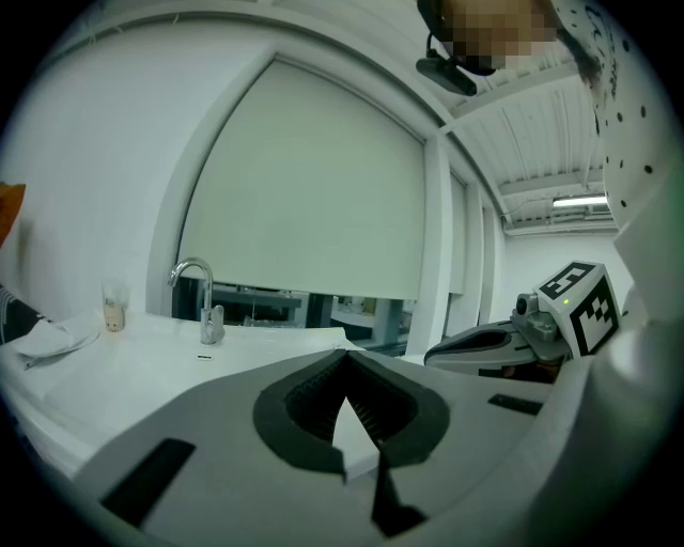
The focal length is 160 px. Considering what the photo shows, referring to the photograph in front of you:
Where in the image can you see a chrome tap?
[212,324]

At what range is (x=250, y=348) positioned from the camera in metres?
0.442

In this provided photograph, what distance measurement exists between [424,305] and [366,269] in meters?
0.623

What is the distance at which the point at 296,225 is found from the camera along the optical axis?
76.7 cm

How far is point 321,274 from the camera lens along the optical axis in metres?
0.837

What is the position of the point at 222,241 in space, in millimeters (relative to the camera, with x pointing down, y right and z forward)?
(-128, -540, 603)

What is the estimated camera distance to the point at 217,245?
1.942ft

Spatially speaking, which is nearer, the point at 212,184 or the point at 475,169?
the point at 212,184

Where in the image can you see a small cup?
(112, 310)

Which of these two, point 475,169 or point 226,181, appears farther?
point 475,169

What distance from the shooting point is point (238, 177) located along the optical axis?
0.617 metres

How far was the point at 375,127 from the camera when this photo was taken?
1020 mm

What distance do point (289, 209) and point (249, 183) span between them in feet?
0.766

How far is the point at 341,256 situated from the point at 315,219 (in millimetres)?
246

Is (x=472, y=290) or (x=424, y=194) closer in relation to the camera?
(x=424, y=194)

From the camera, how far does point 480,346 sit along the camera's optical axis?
0.144m

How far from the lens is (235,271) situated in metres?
0.636

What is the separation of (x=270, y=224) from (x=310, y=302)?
1.912 ft

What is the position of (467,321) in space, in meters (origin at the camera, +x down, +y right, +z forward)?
(0.617, 1.499, 1.663)
